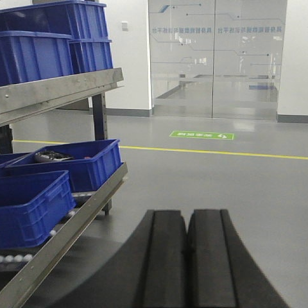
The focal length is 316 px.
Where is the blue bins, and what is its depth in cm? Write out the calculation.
Pixel: (73, 163)
Opposite edges: (10, 174), (121, 163)
Apparent span = sqrt((121 - 10)**2 + (174 - 163)**2) = 112 px
Actual span ~ 56.3 cm
Distance from the camera = focal length * actual span / apparent span = 316 * 56.3 / 112 = 158.8 cm
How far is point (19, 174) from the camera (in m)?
1.540
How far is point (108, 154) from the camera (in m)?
1.750
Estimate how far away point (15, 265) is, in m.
1.022
